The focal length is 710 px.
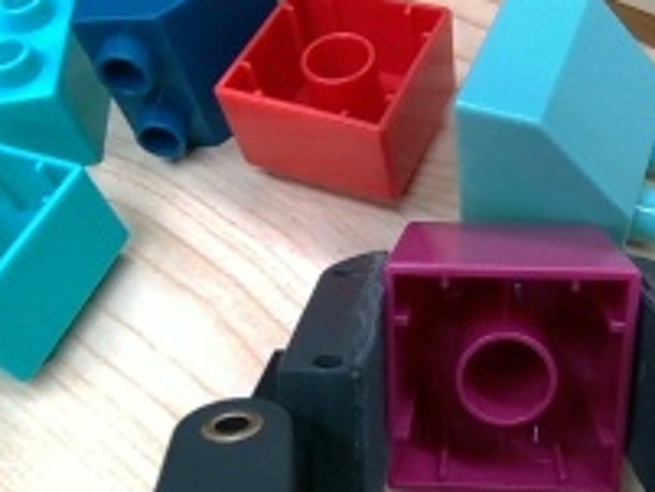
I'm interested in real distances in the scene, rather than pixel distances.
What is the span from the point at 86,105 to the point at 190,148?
0.070 ft

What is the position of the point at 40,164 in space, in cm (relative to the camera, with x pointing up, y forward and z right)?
(1.3, 12.3, -4.5)

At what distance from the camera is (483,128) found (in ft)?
0.332

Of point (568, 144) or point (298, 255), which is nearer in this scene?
point (568, 144)

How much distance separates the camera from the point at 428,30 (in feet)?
0.428

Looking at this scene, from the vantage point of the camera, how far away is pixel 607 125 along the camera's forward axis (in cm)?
10.5

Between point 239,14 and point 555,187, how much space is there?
0.068 metres

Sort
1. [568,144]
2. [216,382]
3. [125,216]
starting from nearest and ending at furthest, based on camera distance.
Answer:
[568,144] < [216,382] < [125,216]

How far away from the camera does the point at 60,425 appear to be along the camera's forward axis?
121mm

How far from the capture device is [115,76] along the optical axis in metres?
0.134

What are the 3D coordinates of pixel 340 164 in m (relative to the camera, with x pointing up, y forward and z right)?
(0.014, 0.125, 0.003)

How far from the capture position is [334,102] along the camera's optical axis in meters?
0.125

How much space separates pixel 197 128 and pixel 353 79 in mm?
39

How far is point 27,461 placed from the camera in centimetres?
11.9

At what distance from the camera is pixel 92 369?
12.6cm

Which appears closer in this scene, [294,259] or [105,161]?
[294,259]

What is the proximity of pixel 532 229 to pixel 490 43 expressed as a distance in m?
0.031

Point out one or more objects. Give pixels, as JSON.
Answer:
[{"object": "hollow-sided magenta plastic brick", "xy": [506, 356]}]
